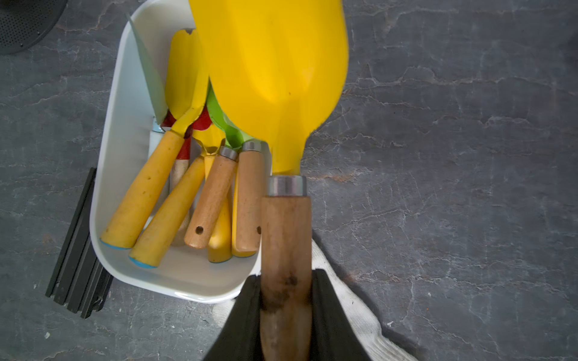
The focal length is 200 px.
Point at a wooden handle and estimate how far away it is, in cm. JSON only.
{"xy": [286, 212], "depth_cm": 8.2}
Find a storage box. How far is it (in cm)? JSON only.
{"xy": [185, 277], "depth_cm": 18.4}
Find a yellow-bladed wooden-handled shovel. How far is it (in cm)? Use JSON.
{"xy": [119, 236], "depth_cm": 16.6}
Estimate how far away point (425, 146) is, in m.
0.210
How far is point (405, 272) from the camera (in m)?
0.207
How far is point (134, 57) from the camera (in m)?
0.199
